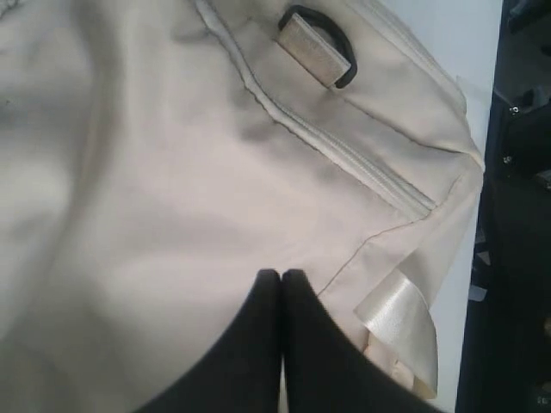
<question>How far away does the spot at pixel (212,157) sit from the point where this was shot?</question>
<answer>19.9 centimeters.</answer>
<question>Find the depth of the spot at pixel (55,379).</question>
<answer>20.6 centimeters.</answer>
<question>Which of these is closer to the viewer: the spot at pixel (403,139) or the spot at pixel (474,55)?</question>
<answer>The spot at pixel (403,139).</answer>
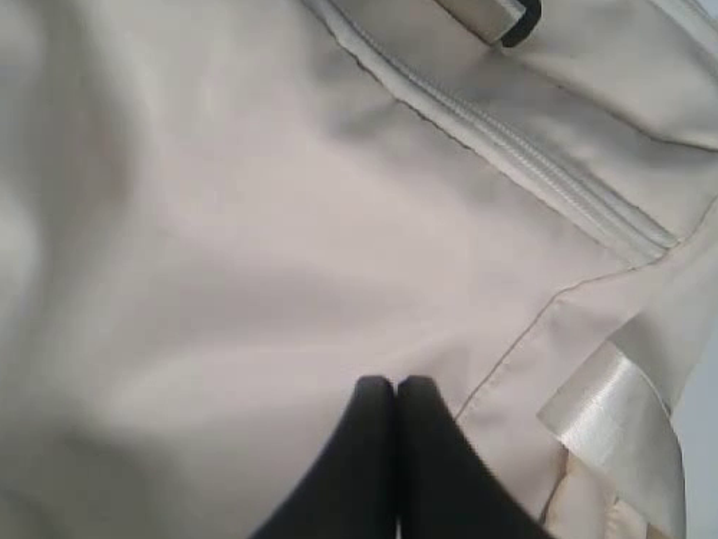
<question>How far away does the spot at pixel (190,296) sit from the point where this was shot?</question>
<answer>21.1 centimeters.</answer>
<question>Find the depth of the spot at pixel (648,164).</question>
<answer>21.1 centimeters.</answer>
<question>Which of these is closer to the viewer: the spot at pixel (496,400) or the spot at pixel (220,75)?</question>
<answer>The spot at pixel (220,75).</answer>
